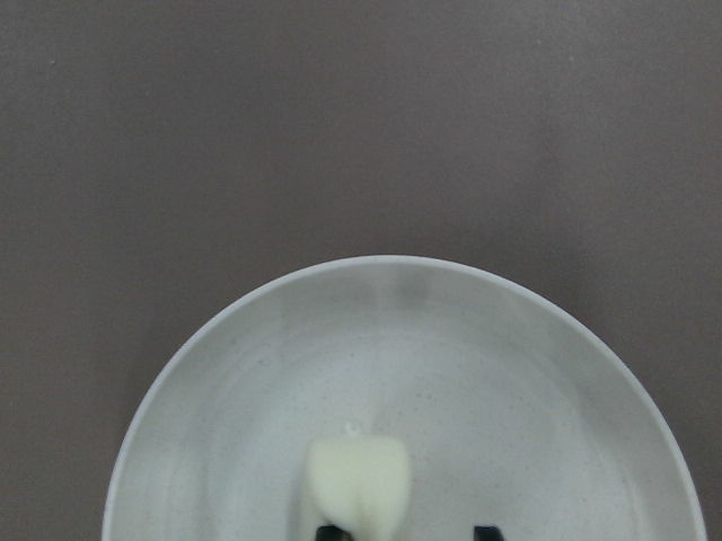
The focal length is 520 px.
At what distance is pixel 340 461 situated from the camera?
0.19 meters

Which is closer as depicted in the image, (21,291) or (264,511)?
(264,511)

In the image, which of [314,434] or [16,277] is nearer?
[314,434]

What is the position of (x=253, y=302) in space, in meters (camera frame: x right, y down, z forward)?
(-0.039, 0.012, 0.186)

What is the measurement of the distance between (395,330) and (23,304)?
161 millimetres

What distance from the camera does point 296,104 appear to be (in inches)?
8.65

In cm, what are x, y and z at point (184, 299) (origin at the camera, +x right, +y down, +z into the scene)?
(-7.4, 1.3, 21.6)

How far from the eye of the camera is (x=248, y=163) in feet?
0.72

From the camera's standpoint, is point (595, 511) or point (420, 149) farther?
point (420, 149)

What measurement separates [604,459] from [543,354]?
42mm

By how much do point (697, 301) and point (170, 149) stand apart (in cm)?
21.9

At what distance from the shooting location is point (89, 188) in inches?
8.89

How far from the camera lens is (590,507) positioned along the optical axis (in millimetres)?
184

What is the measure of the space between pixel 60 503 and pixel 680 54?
1.010 feet

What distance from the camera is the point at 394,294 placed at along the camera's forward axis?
19.1 cm

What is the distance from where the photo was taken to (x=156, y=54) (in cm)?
22.9

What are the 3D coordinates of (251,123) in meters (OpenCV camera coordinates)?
(-0.047, -0.062, 0.221)

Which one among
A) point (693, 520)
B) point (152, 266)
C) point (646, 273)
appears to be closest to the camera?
point (693, 520)

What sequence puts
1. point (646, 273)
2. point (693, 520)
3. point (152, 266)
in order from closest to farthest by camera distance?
1. point (693, 520)
2. point (646, 273)
3. point (152, 266)

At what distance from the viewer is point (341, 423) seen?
199mm

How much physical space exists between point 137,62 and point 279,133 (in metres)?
0.07

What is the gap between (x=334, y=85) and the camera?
0.717 ft

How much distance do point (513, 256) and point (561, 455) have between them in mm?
75
